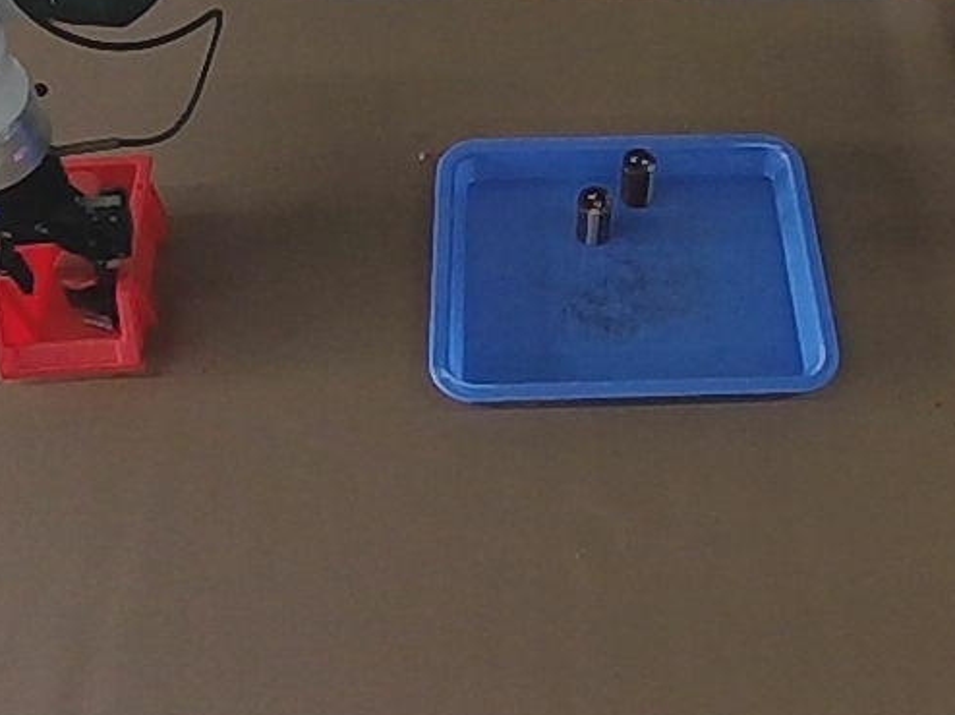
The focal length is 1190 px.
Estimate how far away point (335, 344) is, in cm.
99.3
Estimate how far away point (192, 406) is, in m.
0.960
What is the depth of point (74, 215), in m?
0.861
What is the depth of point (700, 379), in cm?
95.9
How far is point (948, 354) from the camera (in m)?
0.998
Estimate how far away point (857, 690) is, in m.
0.841
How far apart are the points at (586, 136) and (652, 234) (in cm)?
11.5
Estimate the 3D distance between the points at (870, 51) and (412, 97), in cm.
46.5
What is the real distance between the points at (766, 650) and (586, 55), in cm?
59.9
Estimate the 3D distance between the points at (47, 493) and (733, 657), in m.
0.534
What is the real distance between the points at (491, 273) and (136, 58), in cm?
44.1
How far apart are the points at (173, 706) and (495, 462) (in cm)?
28.5
